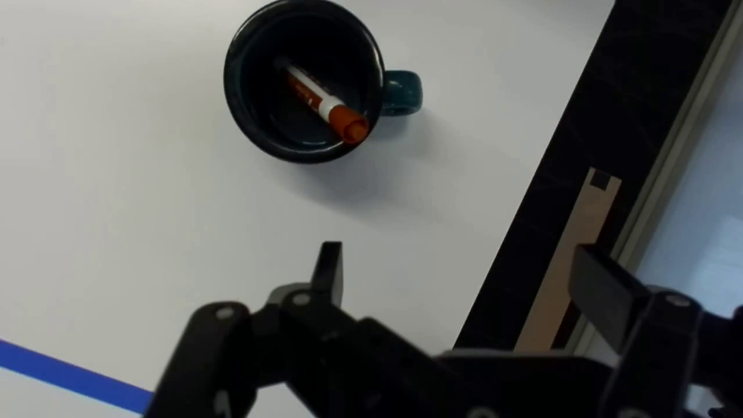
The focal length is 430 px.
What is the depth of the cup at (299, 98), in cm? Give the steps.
Actual size ≈ 10.1 cm
Edges: (256, 145), (367, 28)
Size in pixels = √((367 − 256)² + (145 − 28)²) = 161 px
Distance = focal length × actual size ÷ size in pixels = 430 × 10.1 ÷ 161 = 27.0 cm
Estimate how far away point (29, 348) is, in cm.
37.1
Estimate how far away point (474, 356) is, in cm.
9.7
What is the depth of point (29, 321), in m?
0.367
